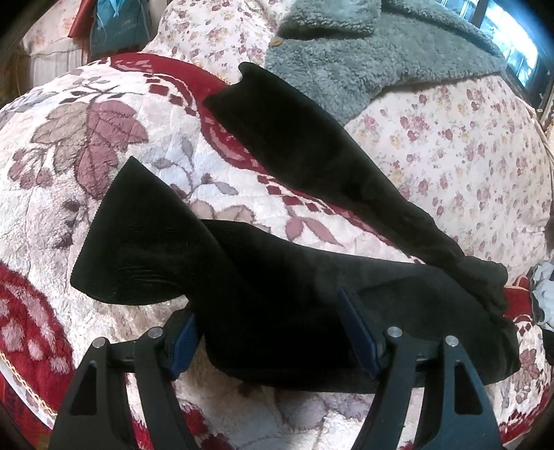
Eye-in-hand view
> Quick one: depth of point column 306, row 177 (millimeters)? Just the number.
318
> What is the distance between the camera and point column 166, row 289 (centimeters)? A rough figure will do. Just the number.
14
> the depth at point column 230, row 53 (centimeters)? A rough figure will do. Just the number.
30
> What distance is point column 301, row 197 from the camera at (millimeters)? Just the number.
316
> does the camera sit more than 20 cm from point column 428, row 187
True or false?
True.
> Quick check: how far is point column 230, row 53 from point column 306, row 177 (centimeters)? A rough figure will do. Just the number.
30
